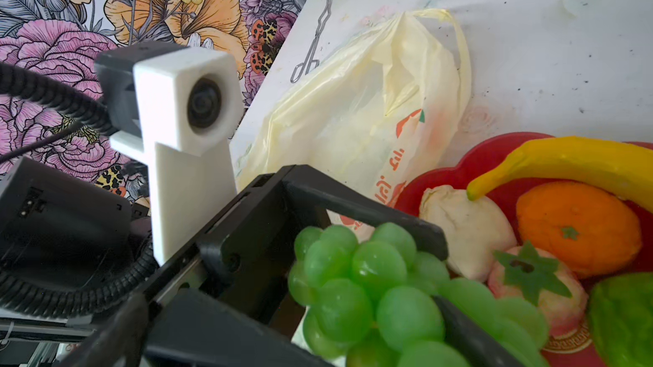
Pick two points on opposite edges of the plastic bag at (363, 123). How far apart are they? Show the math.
Physical size ≈ 18.7 cm
Edges: (317, 70), (412, 179)
Apparent size = √((412 − 317)² + (179 − 70)²) = 145 px
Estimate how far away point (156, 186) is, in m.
0.108
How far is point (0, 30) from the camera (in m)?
0.519
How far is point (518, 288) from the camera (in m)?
0.192
